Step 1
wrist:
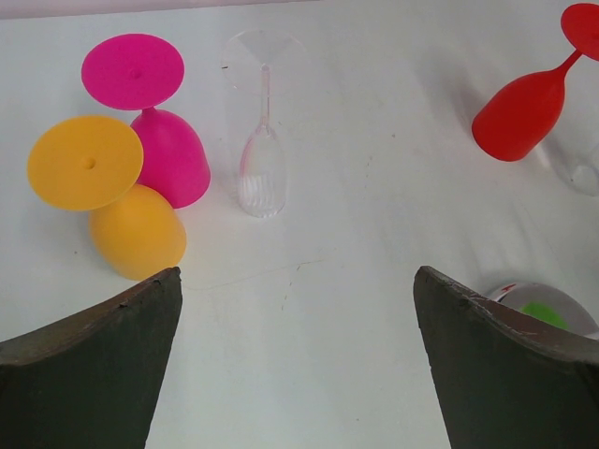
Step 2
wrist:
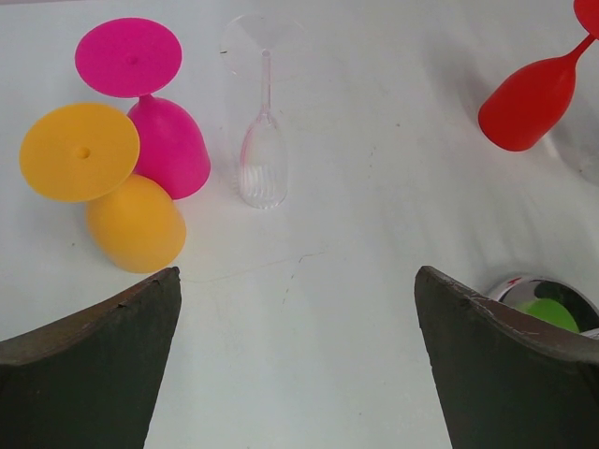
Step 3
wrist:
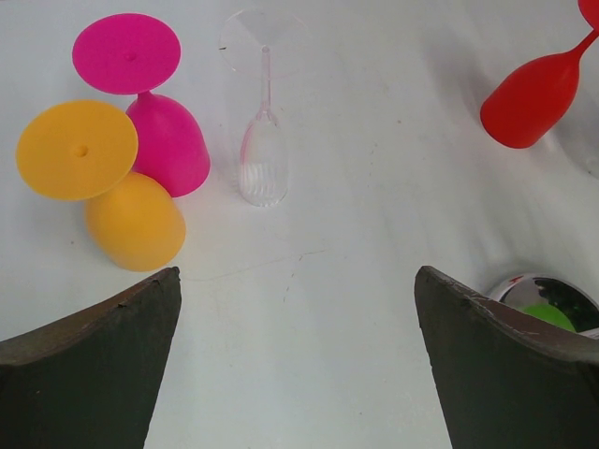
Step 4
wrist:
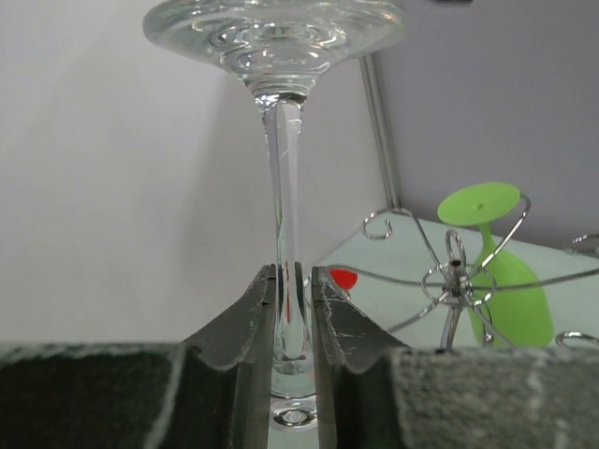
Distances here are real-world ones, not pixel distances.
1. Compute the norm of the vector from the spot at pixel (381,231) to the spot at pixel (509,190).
Roughly 0.649 m.
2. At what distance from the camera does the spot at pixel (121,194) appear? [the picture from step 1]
Roughly 0.268 m.
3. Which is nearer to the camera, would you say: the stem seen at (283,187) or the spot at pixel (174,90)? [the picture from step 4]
The stem seen at (283,187) is closer to the camera.
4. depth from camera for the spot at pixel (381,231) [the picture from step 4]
Its depth is about 1.028 m.
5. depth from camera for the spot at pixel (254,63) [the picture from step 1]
It's roughly 0.273 m from the lens.
